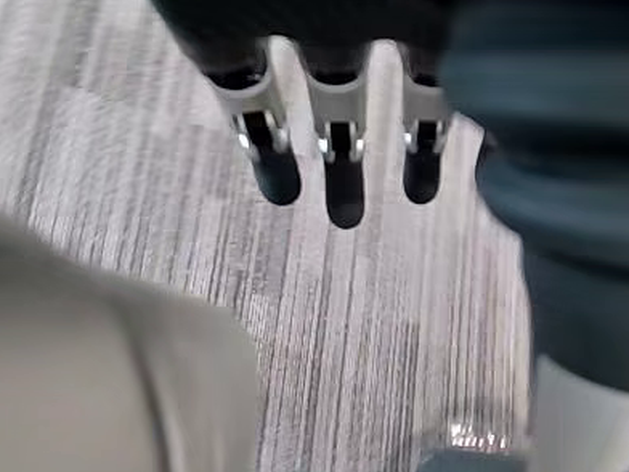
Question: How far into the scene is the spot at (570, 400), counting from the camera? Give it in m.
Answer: The spot at (570, 400) sits about 0.107 m away.

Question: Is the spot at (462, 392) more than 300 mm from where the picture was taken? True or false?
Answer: True

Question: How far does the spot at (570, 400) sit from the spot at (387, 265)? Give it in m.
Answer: Somewhere around 0.495 m.

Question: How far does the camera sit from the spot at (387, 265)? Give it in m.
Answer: Around 0.601 m.

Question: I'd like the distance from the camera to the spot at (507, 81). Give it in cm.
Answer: About 6.0 cm from the camera.

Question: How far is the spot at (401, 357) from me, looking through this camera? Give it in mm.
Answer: 573 mm, roughly.

